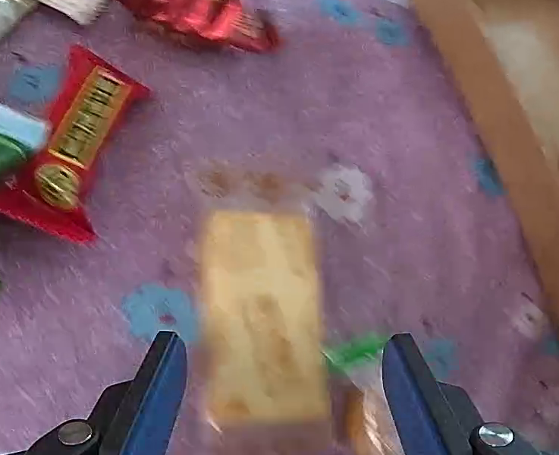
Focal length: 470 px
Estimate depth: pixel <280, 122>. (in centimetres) About 17.5 cm
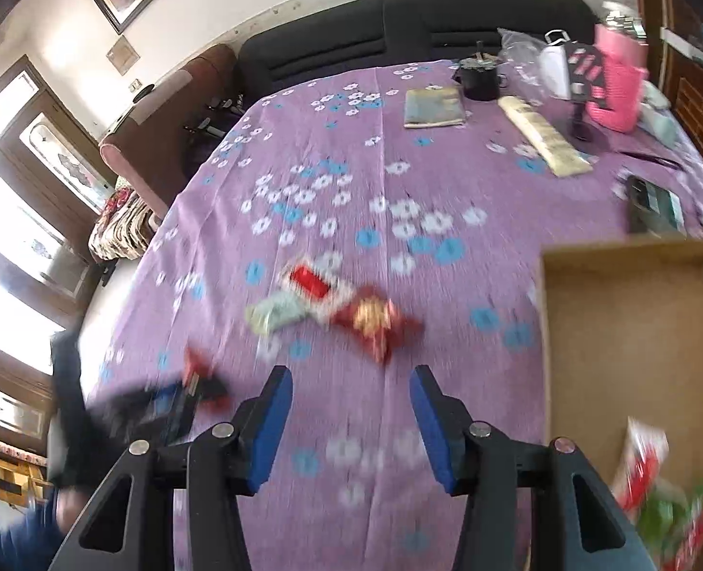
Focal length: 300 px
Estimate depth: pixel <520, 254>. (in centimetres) About 21.6 cm
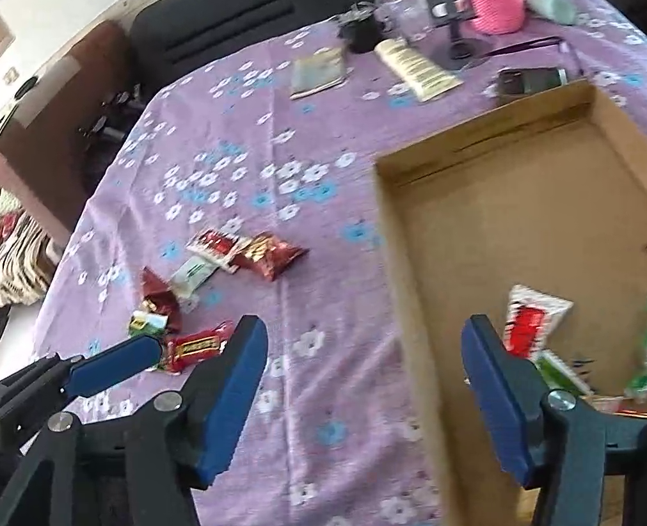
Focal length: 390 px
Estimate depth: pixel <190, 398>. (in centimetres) About 8.5 cm
